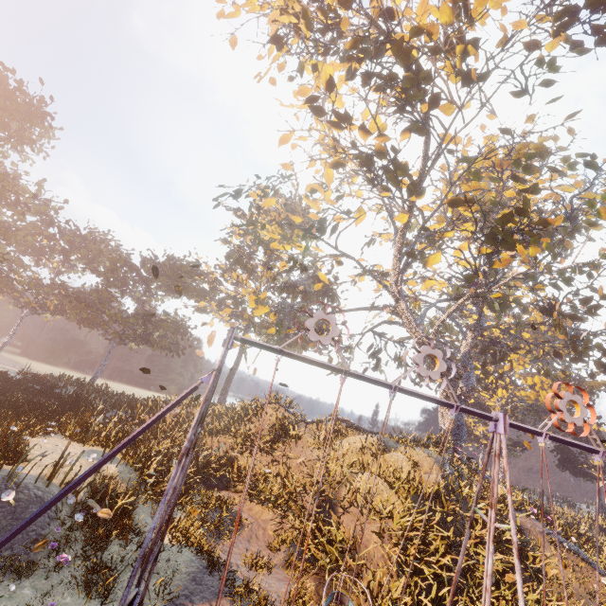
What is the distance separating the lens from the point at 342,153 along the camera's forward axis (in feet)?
57.2

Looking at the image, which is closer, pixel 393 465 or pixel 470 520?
pixel 470 520

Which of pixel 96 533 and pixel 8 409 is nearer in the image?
pixel 96 533

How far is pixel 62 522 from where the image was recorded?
8344mm

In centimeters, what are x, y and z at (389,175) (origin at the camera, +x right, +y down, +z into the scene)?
(441, -649, 1544)

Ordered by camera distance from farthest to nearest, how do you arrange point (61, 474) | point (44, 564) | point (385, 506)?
point (385, 506)
point (61, 474)
point (44, 564)

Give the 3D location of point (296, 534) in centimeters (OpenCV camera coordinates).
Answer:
(-24, 912, 1193)

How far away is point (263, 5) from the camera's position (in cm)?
1411

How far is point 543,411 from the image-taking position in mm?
46438

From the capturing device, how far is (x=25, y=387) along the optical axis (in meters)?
20.6

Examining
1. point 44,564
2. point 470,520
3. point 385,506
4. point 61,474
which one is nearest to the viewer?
point 470,520

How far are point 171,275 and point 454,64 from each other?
36.1m

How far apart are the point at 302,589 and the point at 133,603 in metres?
7.32

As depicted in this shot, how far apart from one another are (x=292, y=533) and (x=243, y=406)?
411 inches

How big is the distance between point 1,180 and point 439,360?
39973 millimetres

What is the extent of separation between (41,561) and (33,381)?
22.3m

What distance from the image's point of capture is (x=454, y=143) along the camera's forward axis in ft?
57.4

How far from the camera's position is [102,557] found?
25.8ft

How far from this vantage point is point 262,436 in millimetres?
18609

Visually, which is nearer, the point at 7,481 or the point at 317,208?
the point at 7,481

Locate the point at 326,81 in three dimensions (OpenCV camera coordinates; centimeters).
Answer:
(118, -1124, 1540)

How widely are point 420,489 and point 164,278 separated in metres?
35.8

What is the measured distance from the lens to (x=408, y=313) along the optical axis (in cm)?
1911
